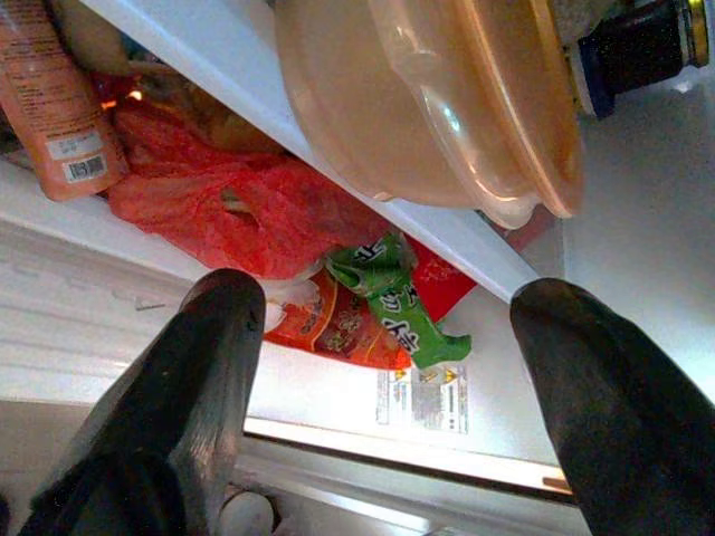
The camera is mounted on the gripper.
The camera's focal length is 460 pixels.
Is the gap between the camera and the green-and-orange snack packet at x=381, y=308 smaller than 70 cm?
Yes
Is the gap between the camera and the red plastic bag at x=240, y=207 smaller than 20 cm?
No
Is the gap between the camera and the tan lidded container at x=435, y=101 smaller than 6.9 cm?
No
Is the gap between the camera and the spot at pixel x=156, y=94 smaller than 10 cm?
No
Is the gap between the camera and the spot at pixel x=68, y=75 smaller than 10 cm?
No
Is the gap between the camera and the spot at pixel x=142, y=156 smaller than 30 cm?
Yes
